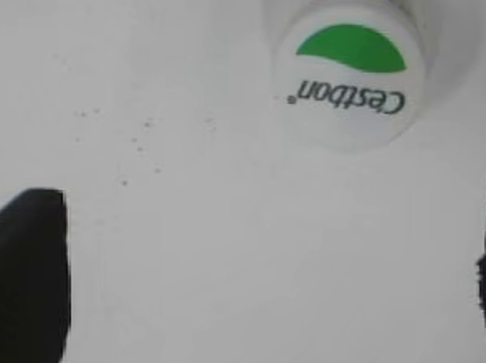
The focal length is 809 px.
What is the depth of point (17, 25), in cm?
17.6
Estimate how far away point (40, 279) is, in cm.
10.7
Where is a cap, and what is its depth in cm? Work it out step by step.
Location: (349, 64)
Opposite edges: (275, 70), (425, 70)
Apparent size = 425 - 275 = 150 px
Real size ≈ 3.0 cm
Distance from the camera = focal length × real size / apparent size = 809 × 3.0 / 150 = 16.2 cm
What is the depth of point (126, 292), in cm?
19.2
